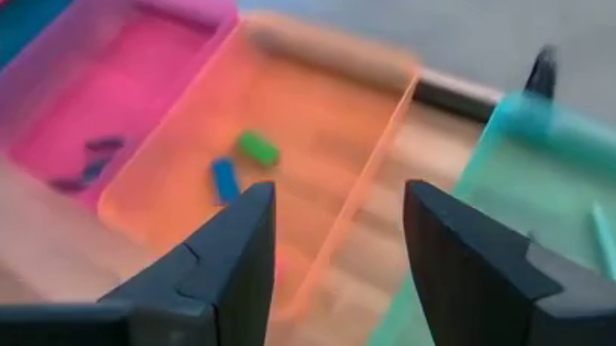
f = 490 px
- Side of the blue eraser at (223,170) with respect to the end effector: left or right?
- left
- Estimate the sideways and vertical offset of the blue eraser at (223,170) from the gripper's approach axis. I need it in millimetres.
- left: 84 mm, down: 159 mm
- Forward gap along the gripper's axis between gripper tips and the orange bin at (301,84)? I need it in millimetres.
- 413 mm
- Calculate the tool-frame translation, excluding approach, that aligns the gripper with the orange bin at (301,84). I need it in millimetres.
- left: 9 mm, down: 98 mm
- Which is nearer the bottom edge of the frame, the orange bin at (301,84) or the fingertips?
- the fingertips
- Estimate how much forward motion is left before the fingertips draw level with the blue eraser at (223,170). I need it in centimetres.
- 32.9 cm
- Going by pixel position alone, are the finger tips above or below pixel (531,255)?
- above
